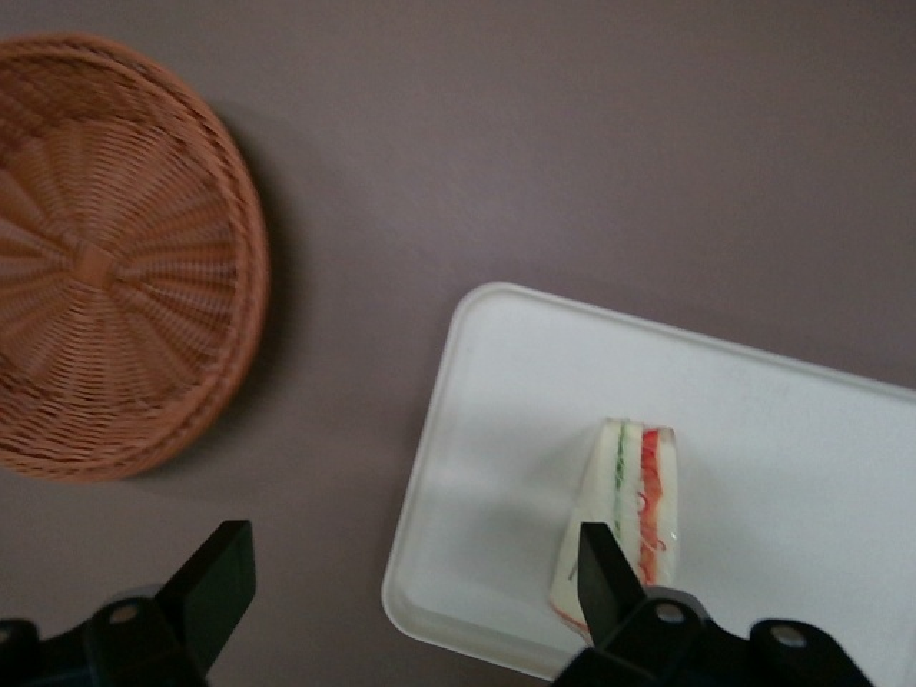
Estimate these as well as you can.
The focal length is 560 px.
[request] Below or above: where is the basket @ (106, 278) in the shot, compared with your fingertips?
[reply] above
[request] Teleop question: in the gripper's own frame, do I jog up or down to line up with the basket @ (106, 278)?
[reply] up
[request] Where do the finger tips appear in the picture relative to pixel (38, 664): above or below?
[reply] above
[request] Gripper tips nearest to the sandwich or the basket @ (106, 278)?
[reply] the sandwich
